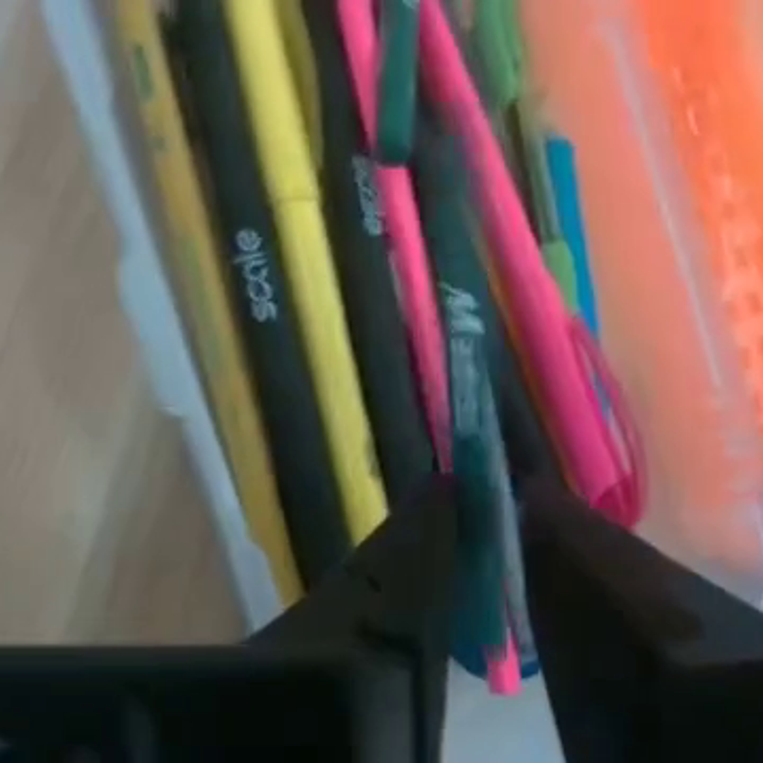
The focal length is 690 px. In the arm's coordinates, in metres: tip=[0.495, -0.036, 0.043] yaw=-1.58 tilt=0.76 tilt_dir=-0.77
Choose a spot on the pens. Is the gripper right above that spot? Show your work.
Pens: pixel (306, 293)
Going straight down, the gripper lands at: (333, 502)
Error right in the picture ≈ -0.016 m
Error up in the picture ≈ 0.040 m
Picture right, in the arm's axes = (cos(yaw), sin(yaw)) = (cos(-1.58), sin(-1.58)) = (-0.009, -1.000)
Picture up, in the arm's axes = (-sin(yaw), cos(yaw)) = (1.000, -0.009)
Move = error right · picture right + error up · picture up = -0.016 · (-0.009, -1.000) + 0.040 · (1.000, -0.009) = (0.040, 0.016) m
Target = tip + move = (0.495, -0.036) + (0.040, 0.016) = (0.535, -0.020) m
Length of the move = √(0.040² + 0.016²) = 0.043 m
Lined up (within 0.02 m)? 0.043 ≥ 0.02, so no
